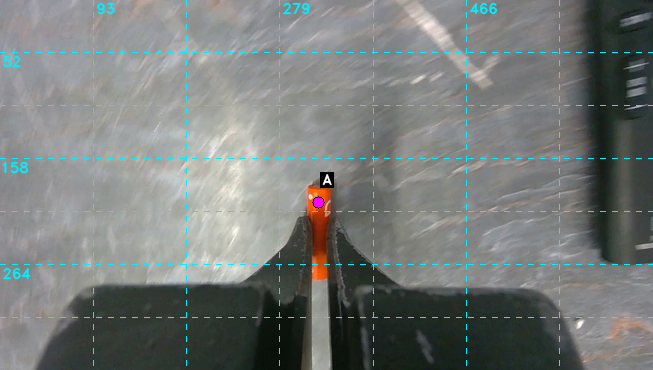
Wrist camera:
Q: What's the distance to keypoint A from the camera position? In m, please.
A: approximately 0.141 metres
